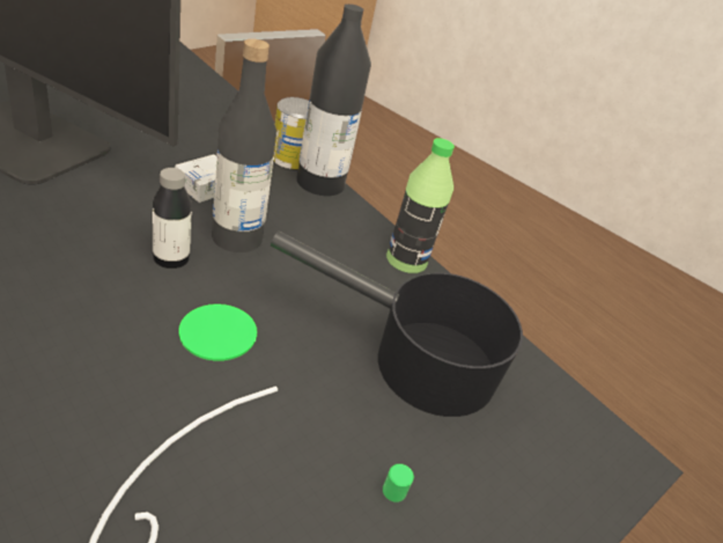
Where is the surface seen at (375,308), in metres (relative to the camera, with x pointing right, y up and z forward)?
(0.020, -0.054, 0.899)

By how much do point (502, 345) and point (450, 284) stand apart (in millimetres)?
108

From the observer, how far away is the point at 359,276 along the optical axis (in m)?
0.78

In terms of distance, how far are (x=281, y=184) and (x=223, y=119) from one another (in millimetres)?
280

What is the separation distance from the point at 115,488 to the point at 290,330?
29.0cm

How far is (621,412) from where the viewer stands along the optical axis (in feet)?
7.08

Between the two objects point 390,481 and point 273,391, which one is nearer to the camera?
point 390,481

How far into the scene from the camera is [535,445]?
0.76 meters

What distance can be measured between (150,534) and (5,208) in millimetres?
551

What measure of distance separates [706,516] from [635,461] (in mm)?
1422

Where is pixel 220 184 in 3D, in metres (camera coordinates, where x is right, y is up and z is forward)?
(-0.195, 0.120, 0.872)

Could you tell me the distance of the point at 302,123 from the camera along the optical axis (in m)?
1.08

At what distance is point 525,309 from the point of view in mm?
2495

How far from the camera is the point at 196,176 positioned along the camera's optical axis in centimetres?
100.3

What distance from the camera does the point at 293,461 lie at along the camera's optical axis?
68.2 cm

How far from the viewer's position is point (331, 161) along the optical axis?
1055 millimetres

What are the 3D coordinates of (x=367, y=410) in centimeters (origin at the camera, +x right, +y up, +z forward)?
(0.7, -16.8, 75.5)

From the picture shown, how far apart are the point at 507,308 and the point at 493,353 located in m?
0.07

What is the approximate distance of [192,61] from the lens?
4.613 ft

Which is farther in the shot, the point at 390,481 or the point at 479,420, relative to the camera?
the point at 479,420
